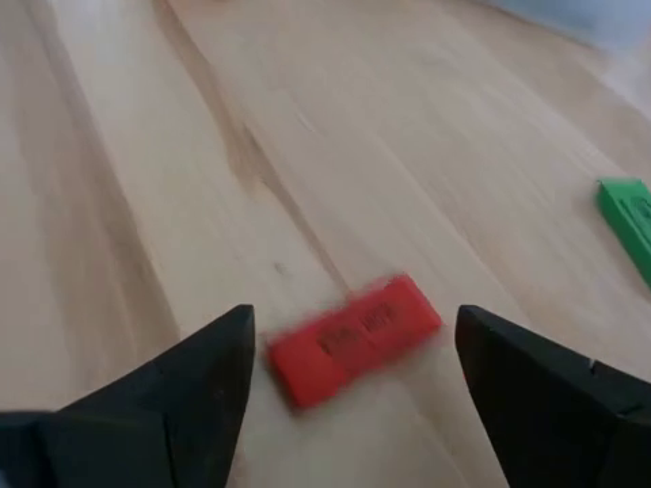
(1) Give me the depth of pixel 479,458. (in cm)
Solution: Pixel 479,458 sits about 11.0 centimeters away.
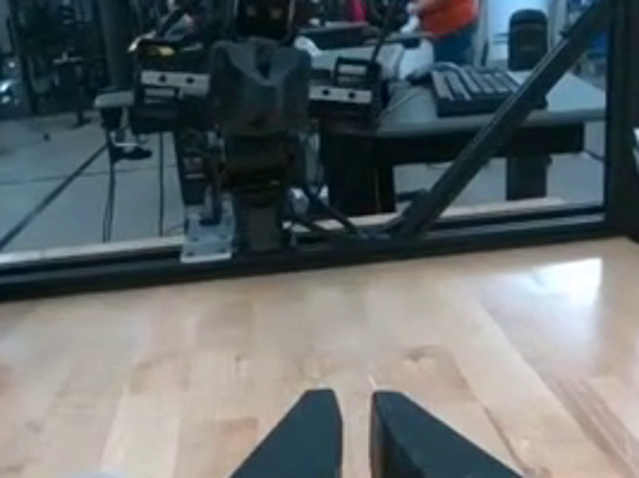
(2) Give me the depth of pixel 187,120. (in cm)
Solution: Pixel 187,120 sits about 58.9 centimeters away.
